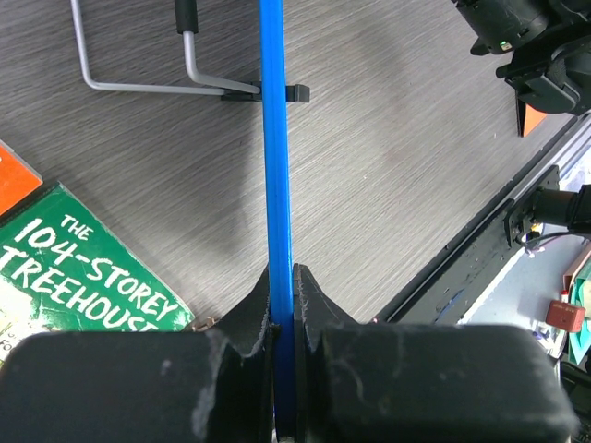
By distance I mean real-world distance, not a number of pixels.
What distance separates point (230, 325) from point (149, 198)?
0.709 ft

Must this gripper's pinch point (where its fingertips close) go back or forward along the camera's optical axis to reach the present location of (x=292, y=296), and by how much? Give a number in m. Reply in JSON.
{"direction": "back", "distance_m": 0.051}

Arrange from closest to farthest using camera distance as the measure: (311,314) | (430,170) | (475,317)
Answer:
(311,314) → (430,170) → (475,317)

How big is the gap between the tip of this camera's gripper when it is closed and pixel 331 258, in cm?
25.4

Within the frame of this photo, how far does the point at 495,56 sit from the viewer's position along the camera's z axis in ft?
1.683

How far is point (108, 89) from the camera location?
0.783ft

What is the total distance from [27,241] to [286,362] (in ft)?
0.654

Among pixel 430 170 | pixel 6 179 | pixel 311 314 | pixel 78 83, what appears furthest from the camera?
pixel 430 170

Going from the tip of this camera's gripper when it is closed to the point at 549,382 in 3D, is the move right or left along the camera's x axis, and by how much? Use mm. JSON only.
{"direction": "right", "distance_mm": 26}

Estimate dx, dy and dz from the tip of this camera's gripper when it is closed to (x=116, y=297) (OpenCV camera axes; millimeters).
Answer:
(-120, 33, 99)

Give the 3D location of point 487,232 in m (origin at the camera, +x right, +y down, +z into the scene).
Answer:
(0.313, 0.014, 0.592)

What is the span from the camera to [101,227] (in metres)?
0.234

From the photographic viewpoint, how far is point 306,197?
1.185 ft

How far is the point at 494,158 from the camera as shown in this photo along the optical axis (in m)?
0.566

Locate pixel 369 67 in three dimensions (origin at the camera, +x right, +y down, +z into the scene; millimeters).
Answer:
(77, -163, 378)

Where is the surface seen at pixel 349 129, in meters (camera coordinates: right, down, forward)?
(0.055, -0.098, 0.377)

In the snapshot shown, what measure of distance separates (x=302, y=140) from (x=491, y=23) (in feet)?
0.568

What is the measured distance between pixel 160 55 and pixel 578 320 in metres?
0.958

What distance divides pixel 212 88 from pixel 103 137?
0.298 ft

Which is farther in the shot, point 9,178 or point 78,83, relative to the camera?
point 78,83

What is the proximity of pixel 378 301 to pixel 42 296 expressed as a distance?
14.11 inches

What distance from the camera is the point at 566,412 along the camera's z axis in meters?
0.030

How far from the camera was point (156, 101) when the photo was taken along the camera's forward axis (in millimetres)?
263

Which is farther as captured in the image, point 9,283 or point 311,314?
point 9,283

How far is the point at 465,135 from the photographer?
0.506 m

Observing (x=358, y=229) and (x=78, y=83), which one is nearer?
(x=78, y=83)

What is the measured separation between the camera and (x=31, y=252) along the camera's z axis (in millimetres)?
215
